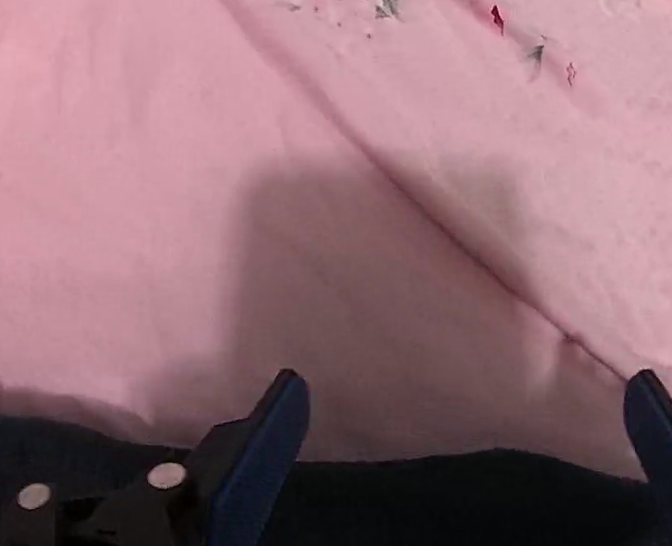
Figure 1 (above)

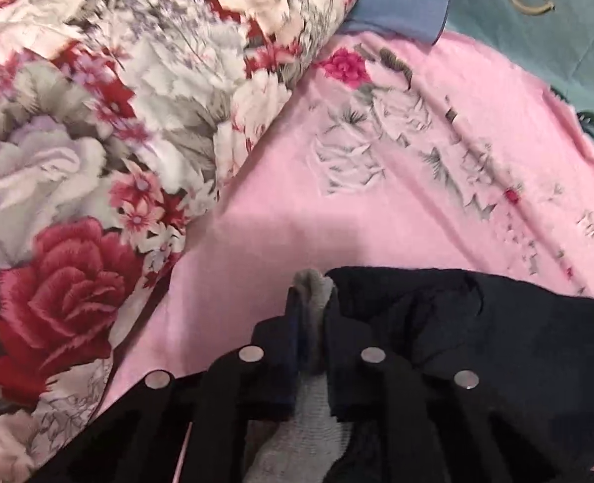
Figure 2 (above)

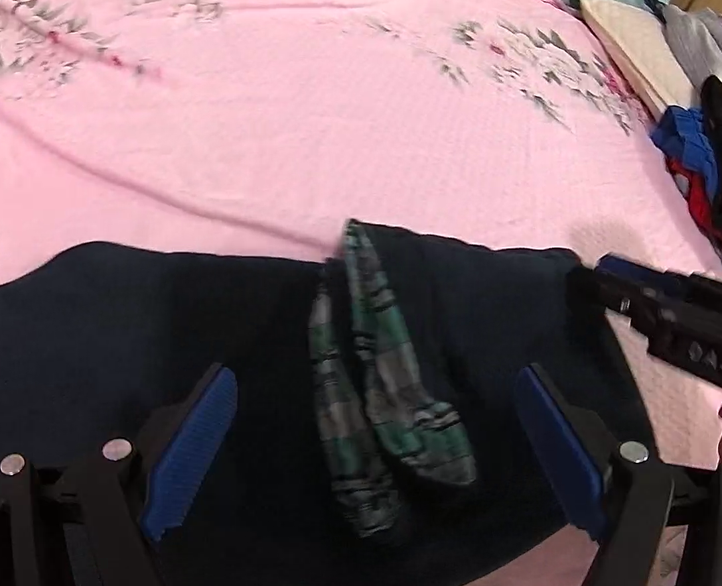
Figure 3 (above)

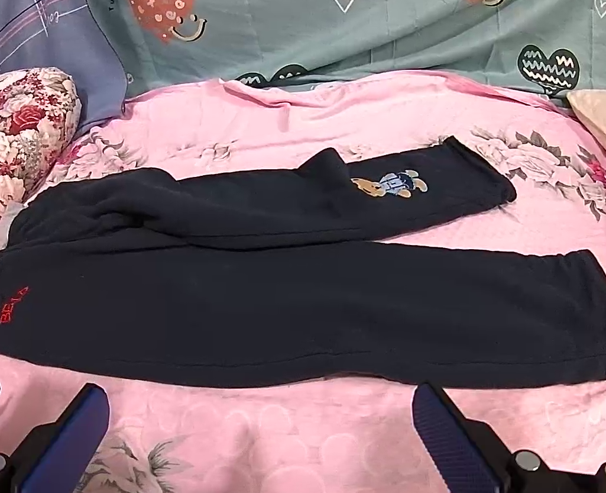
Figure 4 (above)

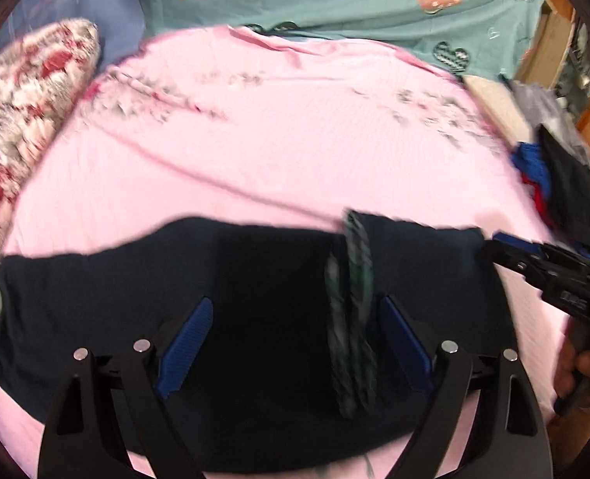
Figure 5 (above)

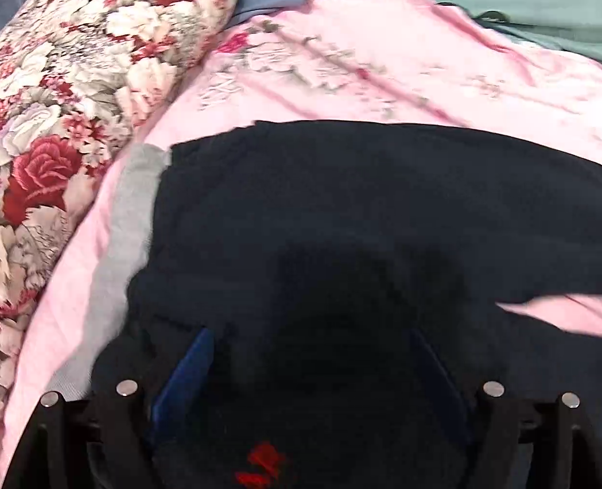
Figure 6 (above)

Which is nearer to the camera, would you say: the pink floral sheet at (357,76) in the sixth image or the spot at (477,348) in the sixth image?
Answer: the spot at (477,348) in the sixth image
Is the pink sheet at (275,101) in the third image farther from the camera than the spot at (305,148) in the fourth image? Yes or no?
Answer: no
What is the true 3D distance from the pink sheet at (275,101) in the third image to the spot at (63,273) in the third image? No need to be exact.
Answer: roughly 19 centimetres
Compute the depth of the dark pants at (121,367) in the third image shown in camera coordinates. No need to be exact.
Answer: roughly 15 centimetres
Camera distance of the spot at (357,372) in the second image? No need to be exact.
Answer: roughly 8 centimetres
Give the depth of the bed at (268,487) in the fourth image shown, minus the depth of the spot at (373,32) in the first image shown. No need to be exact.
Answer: -4 centimetres
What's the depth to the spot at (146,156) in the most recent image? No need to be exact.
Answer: roughly 20 centimetres
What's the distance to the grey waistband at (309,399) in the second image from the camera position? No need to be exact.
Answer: roughly 12 centimetres
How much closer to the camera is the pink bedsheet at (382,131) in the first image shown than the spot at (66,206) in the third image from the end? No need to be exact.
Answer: 20 centimetres
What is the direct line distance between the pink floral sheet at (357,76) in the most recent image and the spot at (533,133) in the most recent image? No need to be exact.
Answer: roughly 19 centimetres
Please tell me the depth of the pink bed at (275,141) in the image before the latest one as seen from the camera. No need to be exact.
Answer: roughly 25 centimetres
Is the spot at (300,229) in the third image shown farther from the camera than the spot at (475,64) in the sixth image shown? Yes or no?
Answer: no
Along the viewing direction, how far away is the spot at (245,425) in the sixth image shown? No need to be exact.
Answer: roughly 12 centimetres
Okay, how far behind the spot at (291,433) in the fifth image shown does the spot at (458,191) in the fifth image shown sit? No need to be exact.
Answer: roughly 15 centimetres
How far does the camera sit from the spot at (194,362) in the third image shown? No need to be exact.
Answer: roughly 16 centimetres
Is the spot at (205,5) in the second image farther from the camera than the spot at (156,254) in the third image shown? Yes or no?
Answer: no
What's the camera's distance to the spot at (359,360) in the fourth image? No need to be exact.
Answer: roughly 22 centimetres
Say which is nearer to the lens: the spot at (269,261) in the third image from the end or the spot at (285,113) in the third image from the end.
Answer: the spot at (269,261) in the third image from the end
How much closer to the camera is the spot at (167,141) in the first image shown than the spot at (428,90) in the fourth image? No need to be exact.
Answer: 38 centimetres
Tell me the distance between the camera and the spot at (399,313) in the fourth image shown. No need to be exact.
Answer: roughly 24 centimetres
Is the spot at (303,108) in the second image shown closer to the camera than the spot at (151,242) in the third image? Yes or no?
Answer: no
